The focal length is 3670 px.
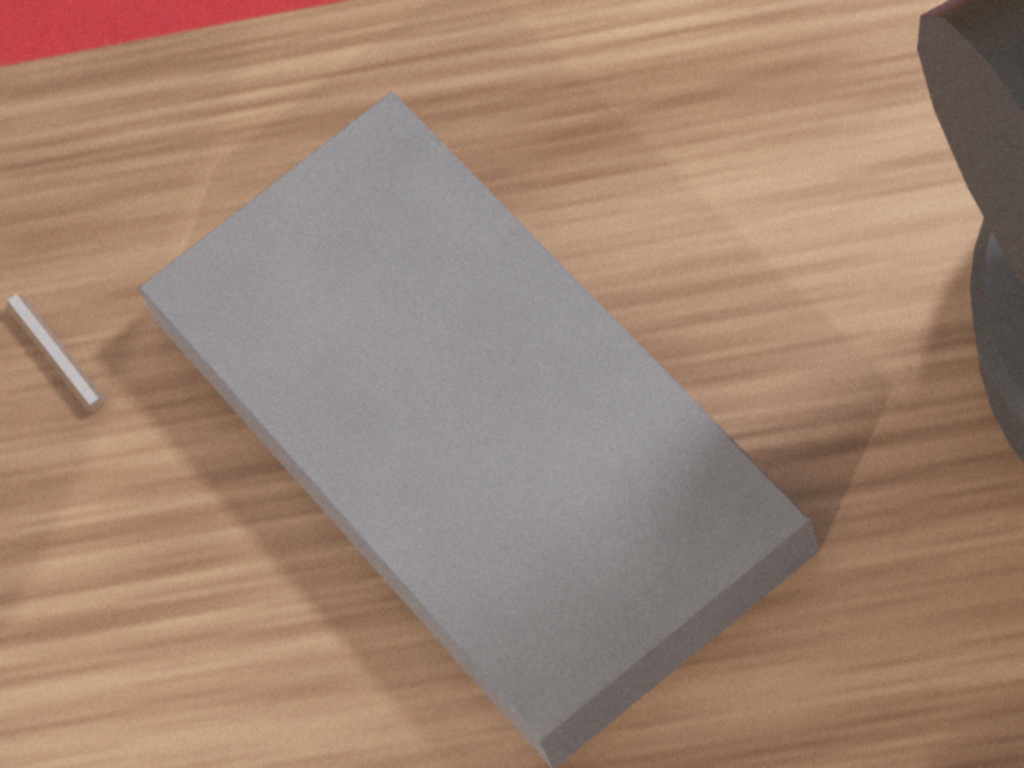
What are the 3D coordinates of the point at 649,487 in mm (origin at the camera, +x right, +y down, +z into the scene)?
(36, 27, 965)

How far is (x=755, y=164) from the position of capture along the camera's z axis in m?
1.03

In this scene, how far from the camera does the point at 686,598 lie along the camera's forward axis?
3.113ft

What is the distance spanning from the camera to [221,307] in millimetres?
1014

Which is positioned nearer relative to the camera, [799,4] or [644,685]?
[644,685]

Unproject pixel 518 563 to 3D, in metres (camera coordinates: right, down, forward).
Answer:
(0.002, 0.047, 0.962)

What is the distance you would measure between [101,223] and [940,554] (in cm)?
26.6

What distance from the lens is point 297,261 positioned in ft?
3.33

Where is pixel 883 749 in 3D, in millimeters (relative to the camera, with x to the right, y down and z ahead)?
(96, 94, 944)

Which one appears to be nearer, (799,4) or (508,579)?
(508,579)

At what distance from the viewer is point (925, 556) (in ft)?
3.17

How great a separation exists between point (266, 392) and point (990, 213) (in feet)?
0.69

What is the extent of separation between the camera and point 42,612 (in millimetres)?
1006

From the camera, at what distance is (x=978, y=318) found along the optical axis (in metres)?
0.96

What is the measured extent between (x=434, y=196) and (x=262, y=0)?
117.4 centimetres

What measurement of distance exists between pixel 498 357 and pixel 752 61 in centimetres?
12.4

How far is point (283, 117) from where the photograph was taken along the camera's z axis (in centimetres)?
106.5

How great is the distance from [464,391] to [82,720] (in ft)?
0.45

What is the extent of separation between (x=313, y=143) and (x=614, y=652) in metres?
0.20

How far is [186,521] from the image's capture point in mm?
1011
